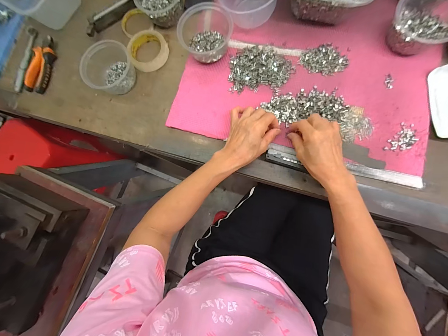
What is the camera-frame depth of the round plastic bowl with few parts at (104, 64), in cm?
44.5
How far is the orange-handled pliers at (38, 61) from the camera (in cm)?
49.0
